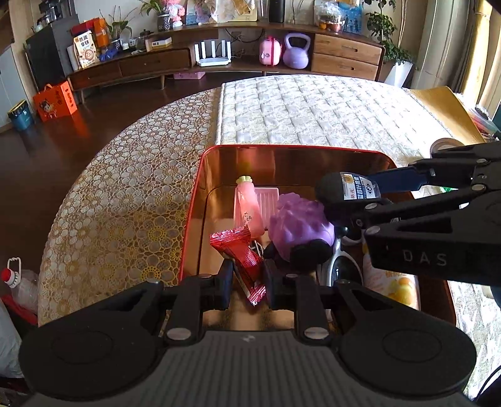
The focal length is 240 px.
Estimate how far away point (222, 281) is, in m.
0.108
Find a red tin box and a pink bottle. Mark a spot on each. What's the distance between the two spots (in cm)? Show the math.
Red tin box: at (200, 175), depth ≈ 18.0 cm
Pink bottle: at (249, 207), depth ≈ 20.1 cm
Difference in the image plane ≈ 4.5 cm
Depth difference = 20.1 − 18.0 = 2.1 cm
Distance = √(difference in the image plane² + depth difference²) = √(4.5² + 2.1²) = 5.0 cm
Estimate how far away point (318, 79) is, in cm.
46.6
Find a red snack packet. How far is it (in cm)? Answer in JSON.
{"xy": [247, 261], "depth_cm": 15.1}
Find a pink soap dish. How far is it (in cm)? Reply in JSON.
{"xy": [268, 200], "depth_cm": 21.4}
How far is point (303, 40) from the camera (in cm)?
125.6
